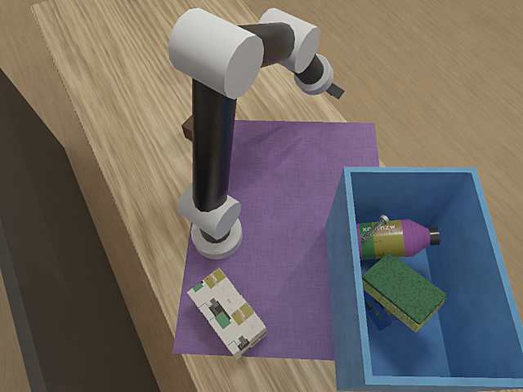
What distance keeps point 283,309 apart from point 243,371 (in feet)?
0.41

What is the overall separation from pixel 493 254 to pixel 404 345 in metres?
0.24

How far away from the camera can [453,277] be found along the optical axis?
2.104ft

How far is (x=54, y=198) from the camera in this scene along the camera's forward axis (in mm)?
1105

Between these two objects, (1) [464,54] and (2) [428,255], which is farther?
(1) [464,54]

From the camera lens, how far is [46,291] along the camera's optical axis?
73.1 centimetres

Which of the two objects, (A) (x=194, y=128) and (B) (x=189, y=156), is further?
(B) (x=189, y=156)

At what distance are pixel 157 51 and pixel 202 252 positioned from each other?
0.60m

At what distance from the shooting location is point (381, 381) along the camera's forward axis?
0.45 m

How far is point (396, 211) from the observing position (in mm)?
703

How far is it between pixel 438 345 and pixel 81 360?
0.65 m

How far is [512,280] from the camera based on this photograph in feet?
4.37

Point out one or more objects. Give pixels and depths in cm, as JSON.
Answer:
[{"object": "sponge", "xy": [403, 291], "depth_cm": 56.5}, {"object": "box", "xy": [228, 313], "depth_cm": 63.4}]

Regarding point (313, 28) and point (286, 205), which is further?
point (286, 205)

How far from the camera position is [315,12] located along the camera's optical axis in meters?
2.02

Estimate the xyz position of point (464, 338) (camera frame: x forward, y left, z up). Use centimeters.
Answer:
(60.2, -31.6, -22.2)

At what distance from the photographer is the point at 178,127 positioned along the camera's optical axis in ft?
3.00

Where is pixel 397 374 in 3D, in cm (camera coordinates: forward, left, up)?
(65.1, -22.9, -30.0)
